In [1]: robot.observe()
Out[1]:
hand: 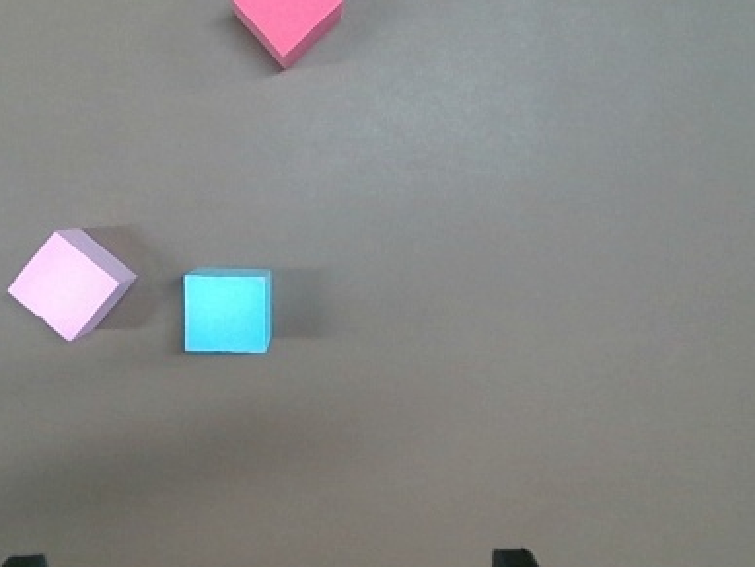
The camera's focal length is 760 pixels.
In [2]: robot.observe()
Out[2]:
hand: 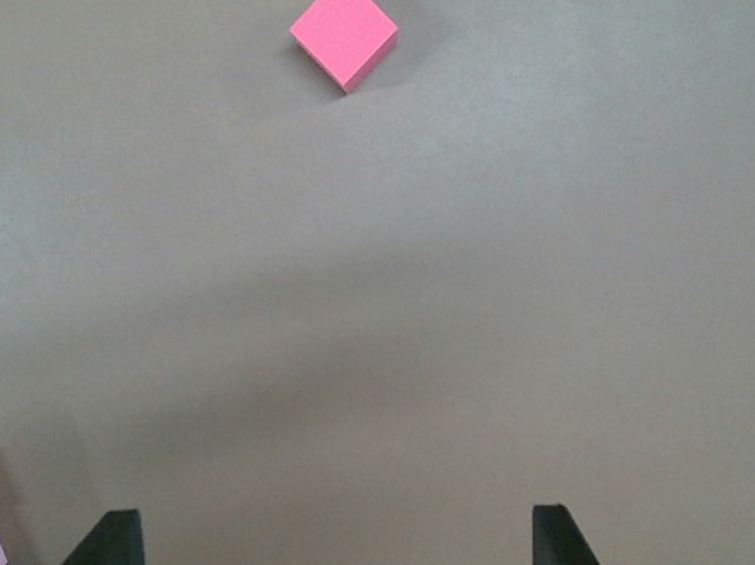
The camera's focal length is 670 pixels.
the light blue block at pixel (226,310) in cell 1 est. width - 6.7 cm
